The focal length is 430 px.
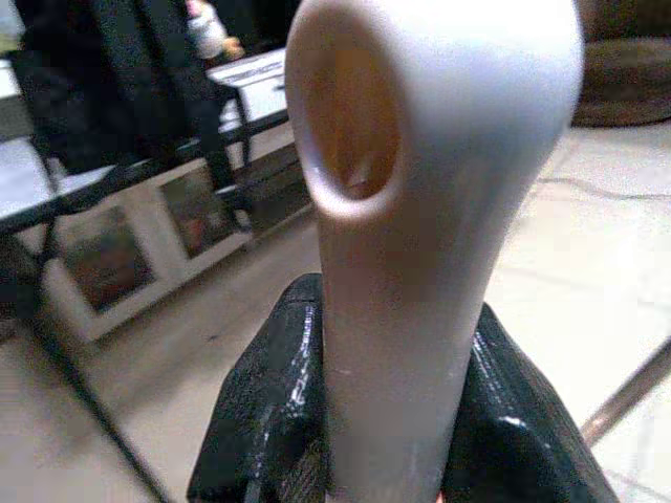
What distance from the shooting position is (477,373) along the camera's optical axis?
0.201 ft

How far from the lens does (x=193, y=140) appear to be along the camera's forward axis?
0.59m

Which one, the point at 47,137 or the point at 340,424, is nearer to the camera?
the point at 340,424

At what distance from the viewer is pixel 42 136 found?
557 millimetres

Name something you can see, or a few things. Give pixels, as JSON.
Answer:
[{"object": "dustpan handle", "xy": [419, 210]}]

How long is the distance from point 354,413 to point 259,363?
16mm

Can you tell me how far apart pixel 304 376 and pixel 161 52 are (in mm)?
556

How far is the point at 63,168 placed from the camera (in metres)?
0.58

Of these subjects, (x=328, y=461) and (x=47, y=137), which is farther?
(x=47, y=137)

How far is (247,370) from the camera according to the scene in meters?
0.06

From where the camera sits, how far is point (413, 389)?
0.184 feet

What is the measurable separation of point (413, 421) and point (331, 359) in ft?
0.05

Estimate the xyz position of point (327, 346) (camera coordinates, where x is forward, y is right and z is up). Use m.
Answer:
(0.061, -0.002, -0.013)

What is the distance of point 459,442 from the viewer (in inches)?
2.46

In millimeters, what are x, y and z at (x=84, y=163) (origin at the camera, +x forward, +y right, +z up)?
(579, -346, 121)

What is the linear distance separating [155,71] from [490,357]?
0.57 metres

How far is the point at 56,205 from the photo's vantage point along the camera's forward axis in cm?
54.0
